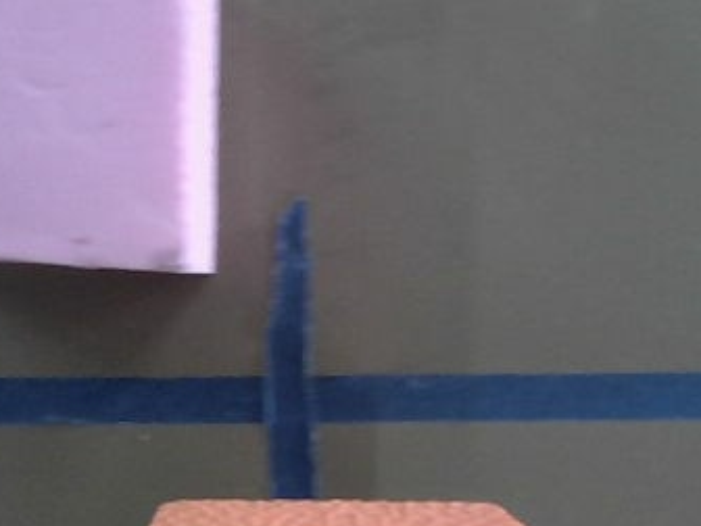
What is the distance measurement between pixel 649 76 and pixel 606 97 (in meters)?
0.010

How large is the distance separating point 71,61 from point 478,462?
0.116 m

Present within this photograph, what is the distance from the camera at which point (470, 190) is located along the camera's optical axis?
20.4 centimetres

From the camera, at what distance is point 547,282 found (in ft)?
0.673

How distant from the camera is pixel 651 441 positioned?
206 mm

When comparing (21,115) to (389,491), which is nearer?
(21,115)

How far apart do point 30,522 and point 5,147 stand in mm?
91

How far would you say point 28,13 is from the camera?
139 mm

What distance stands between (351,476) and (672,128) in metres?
0.099

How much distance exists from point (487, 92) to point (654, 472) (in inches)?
3.38

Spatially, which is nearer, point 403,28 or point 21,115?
point 21,115

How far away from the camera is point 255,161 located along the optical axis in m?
0.200

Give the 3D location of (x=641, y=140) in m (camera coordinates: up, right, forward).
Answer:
(0.025, 0.060, 0.208)

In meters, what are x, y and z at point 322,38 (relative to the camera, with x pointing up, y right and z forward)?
(0.047, -0.006, 0.202)

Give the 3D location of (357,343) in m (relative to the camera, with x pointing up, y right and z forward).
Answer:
(-0.017, 0.001, 0.201)

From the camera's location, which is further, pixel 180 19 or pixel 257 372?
pixel 257 372

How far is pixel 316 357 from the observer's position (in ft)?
0.657

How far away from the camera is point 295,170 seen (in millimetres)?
201

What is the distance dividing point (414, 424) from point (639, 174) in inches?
2.76

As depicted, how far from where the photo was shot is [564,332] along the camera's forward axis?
0.674 feet

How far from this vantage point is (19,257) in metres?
0.138
